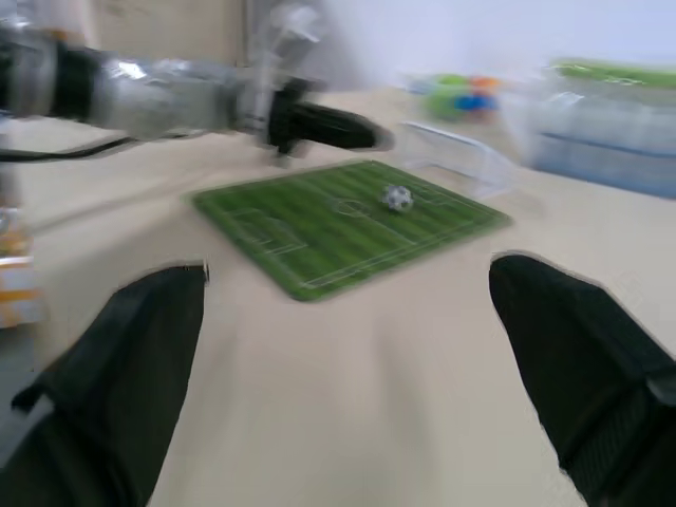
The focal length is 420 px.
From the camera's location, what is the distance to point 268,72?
0.357 metres

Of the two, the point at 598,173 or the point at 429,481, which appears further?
the point at 598,173

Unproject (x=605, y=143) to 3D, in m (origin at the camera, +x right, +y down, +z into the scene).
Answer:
(0.322, -0.128, 0.484)

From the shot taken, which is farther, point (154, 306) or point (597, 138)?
point (597, 138)

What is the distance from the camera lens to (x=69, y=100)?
31.0 centimetres

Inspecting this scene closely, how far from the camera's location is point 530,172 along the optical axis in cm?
54.2

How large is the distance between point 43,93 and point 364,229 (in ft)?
0.873

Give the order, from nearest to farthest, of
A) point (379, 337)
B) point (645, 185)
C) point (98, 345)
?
point (98, 345)
point (379, 337)
point (645, 185)

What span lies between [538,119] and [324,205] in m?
0.300

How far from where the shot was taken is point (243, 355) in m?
0.223

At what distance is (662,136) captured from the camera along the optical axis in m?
0.457

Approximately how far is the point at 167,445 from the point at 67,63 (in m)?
0.330

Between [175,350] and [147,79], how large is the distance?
313 mm

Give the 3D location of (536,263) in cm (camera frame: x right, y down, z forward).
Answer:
(4.3, 0.2, 8.6)

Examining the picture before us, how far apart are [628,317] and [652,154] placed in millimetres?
526

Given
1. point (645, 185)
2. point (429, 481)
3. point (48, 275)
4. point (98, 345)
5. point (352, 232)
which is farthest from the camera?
point (645, 185)

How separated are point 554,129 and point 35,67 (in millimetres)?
525

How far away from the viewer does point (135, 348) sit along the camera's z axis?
0.064 metres

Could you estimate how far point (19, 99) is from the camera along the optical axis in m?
0.293

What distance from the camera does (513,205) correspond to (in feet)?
1.442

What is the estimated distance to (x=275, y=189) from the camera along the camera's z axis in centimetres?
44.4

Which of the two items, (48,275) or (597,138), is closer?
(48,275)

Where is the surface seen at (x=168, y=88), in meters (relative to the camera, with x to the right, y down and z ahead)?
(-0.132, -0.133, 0.334)
